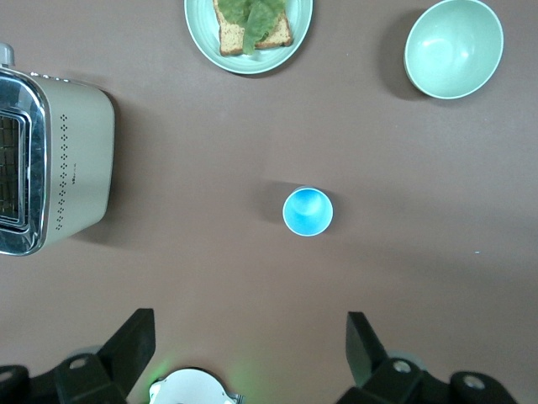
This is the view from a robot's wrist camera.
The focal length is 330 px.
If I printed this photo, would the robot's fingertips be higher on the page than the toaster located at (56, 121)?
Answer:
No.
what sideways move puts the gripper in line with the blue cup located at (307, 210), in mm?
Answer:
73 millimeters to the right.
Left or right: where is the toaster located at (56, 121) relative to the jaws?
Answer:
Left.
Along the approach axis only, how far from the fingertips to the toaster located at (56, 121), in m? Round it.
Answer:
Approx. 0.28 meters.
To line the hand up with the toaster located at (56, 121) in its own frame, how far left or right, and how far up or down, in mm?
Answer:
274 millimeters to the left and 150 millimeters up.
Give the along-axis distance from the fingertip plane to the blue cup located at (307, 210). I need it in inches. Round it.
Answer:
Approx. 17 inches.
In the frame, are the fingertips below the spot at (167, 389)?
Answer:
No.
